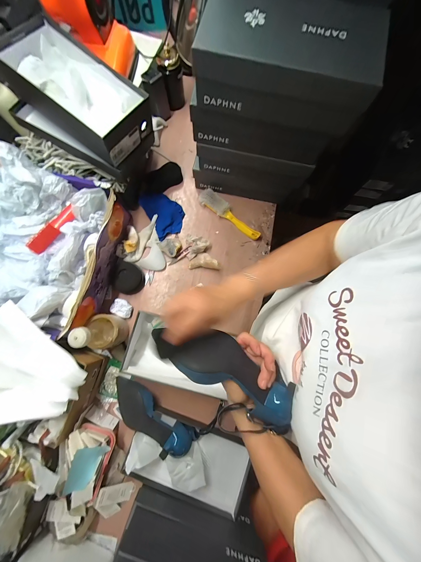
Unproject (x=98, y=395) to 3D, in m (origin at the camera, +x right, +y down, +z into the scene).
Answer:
(-0.313, 0.319, 0.581)

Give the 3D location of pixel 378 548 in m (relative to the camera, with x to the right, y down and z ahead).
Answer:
(0.130, 0.206, 0.161)

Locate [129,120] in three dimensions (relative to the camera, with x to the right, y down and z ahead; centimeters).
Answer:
(-20.6, -40.7, 52.9)

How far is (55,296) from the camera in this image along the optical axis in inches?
19.58

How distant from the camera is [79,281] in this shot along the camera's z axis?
54.4 cm

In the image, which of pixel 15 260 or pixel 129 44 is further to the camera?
pixel 129 44

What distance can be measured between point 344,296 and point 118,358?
586 millimetres

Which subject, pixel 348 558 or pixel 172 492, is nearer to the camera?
pixel 348 558

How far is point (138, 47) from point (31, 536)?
4.222 ft

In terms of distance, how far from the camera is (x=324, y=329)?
247 millimetres

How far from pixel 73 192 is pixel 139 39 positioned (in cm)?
51.2

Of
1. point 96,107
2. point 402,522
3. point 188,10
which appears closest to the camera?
point 402,522

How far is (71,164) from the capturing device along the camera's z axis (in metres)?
0.548

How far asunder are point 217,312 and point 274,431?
0.707 ft

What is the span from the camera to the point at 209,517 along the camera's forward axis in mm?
480

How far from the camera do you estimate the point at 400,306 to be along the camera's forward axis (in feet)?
0.625

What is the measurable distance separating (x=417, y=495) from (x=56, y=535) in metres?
0.757

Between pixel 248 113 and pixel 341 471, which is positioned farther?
pixel 248 113

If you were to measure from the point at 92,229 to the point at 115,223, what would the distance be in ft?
0.212

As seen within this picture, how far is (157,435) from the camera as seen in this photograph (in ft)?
1.717

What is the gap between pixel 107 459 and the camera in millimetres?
518

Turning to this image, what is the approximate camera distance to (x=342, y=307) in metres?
0.238

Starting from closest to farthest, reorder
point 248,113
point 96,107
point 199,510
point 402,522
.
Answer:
point 402,522 < point 248,113 < point 199,510 < point 96,107
